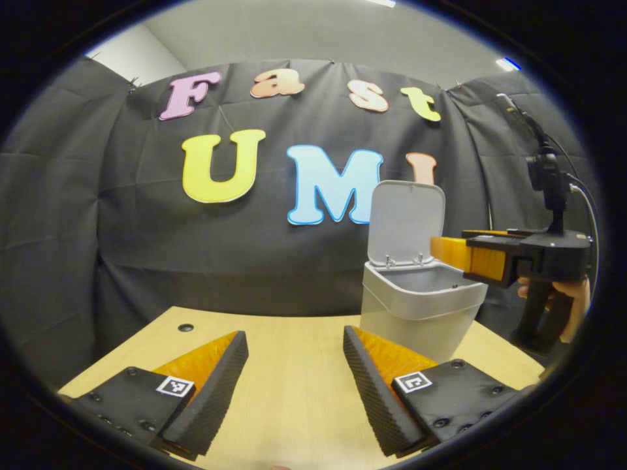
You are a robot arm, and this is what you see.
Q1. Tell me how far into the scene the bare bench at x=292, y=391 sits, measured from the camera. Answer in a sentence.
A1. The camera sees the bare bench at x=292, y=391 at a depth of 14.2 in.

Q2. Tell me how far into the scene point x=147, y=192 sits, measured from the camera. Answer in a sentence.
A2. The camera sees point x=147, y=192 at a depth of 28.7 in.

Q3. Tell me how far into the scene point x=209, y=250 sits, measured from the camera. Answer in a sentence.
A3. The camera sees point x=209, y=250 at a depth of 30.9 in.

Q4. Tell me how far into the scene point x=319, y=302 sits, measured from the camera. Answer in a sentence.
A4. The camera sees point x=319, y=302 at a depth of 33.0 in.

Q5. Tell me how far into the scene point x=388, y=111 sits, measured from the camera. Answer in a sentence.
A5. The camera sees point x=388, y=111 at a depth of 34.1 in.

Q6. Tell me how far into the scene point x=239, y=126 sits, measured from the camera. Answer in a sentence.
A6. The camera sees point x=239, y=126 at a depth of 30.8 in.

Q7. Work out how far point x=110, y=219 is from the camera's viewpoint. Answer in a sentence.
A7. Along the camera's viewing axis, point x=110, y=219 is 27.3 in out.

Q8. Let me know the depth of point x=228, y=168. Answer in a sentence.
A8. Point x=228, y=168 lies at roughly 31.0 in from the camera.

